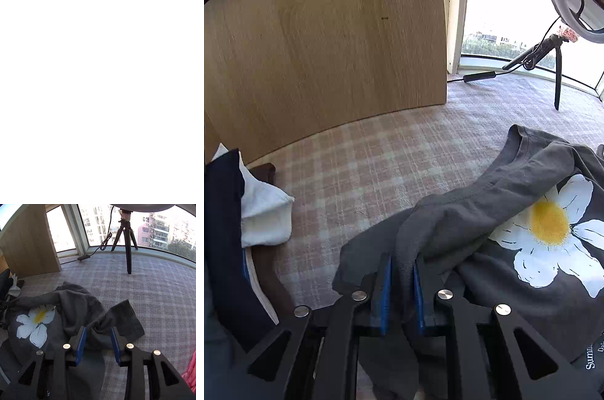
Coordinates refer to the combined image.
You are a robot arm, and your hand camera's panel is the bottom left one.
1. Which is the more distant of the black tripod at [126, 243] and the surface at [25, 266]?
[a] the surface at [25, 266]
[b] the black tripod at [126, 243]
a
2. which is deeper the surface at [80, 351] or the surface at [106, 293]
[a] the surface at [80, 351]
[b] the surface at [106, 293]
b
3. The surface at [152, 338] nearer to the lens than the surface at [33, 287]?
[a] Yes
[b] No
a
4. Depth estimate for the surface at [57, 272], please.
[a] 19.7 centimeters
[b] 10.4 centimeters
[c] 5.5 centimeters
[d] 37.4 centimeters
d
